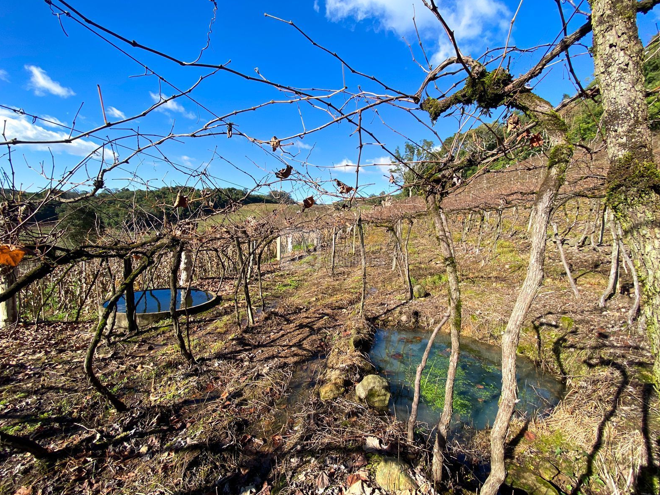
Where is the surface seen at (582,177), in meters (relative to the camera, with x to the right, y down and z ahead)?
(2.94, -0.82, 3.07)

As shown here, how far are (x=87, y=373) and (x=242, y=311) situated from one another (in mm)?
4975

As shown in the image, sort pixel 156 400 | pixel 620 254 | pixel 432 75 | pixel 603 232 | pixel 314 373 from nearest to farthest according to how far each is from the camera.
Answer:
pixel 432 75, pixel 156 400, pixel 314 373, pixel 620 254, pixel 603 232

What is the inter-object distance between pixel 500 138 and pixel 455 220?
2299 centimetres

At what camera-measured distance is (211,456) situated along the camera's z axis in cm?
313

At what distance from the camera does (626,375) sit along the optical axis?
12.3ft

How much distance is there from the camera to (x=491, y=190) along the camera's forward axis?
1650 cm

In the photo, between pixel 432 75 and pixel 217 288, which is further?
pixel 217 288

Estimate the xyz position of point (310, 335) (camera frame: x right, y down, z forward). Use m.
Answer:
(-0.48, 2.19, 6.60)

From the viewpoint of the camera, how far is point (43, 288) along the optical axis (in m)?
7.32

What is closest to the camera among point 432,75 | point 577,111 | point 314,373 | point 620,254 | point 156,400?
point 432,75

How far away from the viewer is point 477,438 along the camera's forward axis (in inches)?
141

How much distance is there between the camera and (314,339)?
639cm

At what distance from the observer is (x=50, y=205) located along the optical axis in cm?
226

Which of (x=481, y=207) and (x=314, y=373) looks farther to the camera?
(x=481, y=207)

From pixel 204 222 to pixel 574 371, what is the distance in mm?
7485

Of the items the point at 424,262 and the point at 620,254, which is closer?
the point at 620,254

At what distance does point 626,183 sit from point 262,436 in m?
4.32

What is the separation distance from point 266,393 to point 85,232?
6795 millimetres

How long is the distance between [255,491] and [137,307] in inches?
282

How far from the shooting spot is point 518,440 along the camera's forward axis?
349cm

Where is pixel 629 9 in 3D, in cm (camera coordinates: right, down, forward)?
(140, -111, 123)

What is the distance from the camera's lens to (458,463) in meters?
3.06
